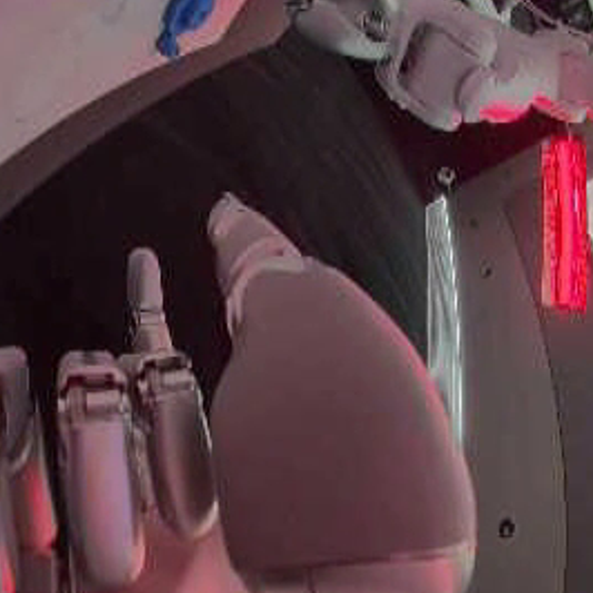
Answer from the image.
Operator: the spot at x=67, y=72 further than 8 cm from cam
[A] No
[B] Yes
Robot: B
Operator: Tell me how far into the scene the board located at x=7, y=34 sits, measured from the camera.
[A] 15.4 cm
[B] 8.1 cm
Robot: B
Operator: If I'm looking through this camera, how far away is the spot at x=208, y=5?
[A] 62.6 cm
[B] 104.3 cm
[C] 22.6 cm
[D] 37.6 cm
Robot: C
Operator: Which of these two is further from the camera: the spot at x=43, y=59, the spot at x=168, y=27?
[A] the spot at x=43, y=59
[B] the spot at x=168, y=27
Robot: B
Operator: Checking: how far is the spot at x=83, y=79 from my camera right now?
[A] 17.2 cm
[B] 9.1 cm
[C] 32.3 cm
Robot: A
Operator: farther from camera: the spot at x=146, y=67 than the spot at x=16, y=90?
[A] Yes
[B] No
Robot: A
